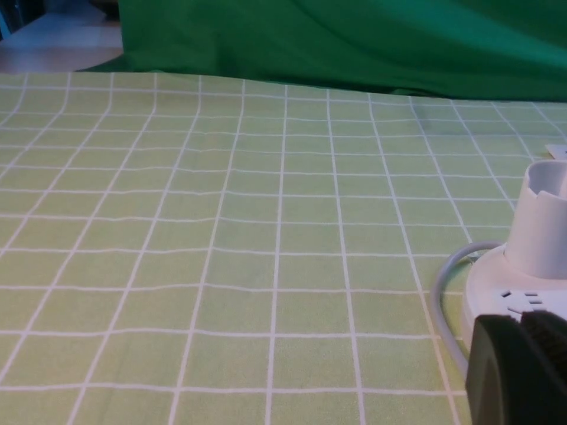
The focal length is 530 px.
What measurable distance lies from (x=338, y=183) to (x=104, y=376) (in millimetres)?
244

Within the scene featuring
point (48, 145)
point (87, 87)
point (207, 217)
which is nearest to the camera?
point (207, 217)

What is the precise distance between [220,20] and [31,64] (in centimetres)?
26.5

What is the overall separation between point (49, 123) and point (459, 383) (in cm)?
46.2

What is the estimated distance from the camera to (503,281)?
1.000 ft

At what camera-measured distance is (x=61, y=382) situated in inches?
11.37

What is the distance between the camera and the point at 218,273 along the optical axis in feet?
1.179

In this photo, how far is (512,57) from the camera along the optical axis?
571 mm

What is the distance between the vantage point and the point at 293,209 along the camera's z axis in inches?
16.66

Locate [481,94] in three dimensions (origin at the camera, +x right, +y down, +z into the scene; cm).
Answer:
(22.3, -13.4, 59.5)

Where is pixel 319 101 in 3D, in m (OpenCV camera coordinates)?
(0.041, -0.125, 0.598)

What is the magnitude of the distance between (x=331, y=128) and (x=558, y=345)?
45.8 centimetres

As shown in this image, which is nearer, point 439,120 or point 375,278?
point 375,278

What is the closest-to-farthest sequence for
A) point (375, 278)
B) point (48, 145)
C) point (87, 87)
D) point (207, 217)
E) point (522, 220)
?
point (522, 220) < point (375, 278) < point (207, 217) < point (48, 145) < point (87, 87)

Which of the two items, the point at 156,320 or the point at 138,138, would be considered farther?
the point at 138,138

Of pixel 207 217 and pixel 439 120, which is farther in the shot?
pixel 439 120

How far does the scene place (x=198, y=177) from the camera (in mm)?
463

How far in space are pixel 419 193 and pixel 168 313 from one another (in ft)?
0.748

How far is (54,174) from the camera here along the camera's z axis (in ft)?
1.537

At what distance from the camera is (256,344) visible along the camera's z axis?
30.8 cm

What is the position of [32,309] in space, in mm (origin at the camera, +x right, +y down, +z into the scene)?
(-152, 59, 335)

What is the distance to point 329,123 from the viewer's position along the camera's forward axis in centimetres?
55.3

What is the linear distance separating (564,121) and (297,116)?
281 millimetres
